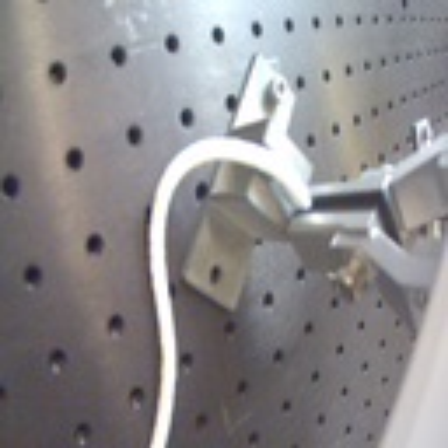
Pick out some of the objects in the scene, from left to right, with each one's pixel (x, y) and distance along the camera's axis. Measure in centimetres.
white cable: [215, 148], 12.9 cm
silver metal bracket: [243, 204], 14.2 cm

